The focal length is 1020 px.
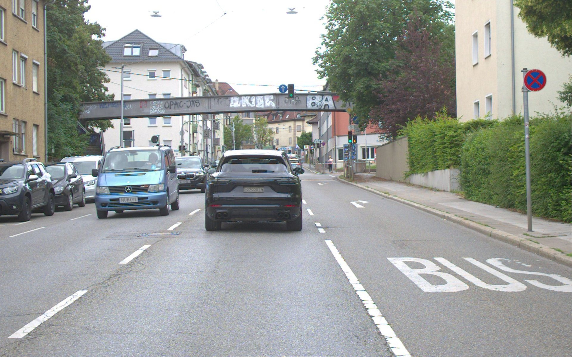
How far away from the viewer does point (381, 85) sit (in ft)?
182

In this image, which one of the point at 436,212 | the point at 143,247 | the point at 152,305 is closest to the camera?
the point at 152,305

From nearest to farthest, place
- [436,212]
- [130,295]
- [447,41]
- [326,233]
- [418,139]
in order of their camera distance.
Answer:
[130,295], [326,233], [436,212], [418,139], [447,41]

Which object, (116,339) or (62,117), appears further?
(62,117)

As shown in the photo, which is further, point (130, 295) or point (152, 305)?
point (130, 295)

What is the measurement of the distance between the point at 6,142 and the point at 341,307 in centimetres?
3117

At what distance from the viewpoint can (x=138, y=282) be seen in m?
12.5

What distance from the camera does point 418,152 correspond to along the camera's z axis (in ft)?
155

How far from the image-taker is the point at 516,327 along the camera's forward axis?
897cm

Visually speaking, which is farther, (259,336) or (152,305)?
(152,305)

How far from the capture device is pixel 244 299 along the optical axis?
1102cm

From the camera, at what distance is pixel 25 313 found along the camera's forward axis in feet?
32.8

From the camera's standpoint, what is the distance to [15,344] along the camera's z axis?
27.0 ft

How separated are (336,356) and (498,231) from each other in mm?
12439

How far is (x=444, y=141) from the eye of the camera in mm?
39933

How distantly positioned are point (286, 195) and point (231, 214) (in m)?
1.12

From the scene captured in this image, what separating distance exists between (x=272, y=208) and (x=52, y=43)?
30598 millimetres

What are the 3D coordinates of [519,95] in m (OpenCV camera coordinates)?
(9.00, -3.04, 39.04)

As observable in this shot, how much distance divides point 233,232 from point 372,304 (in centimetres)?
1014

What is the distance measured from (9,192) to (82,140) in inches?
1276

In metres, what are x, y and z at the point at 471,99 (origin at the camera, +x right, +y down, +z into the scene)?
(8.57, -3.42, 46.69)

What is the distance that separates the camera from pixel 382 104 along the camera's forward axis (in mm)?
57361

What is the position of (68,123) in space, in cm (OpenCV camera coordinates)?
(-1154, -271, 5456)
